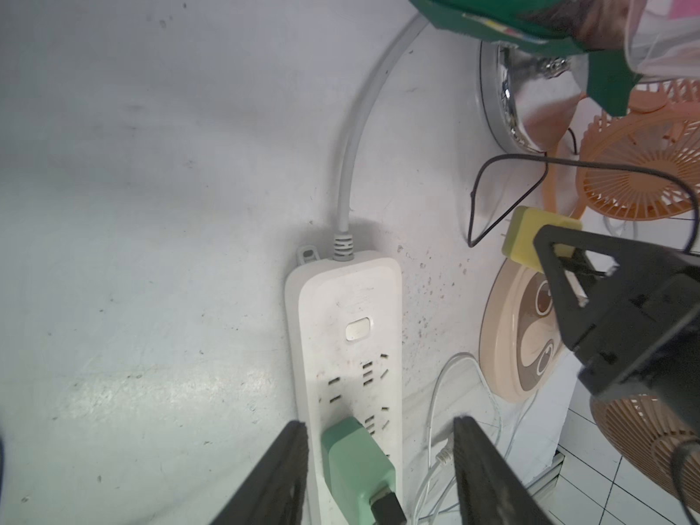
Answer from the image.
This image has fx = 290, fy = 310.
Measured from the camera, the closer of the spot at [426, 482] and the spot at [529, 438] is the spot at [426, 482].
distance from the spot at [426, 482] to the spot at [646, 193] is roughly 14.8 inches
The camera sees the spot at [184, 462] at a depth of 6.7 inches.
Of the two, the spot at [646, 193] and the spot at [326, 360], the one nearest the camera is the spot at [326, 360].
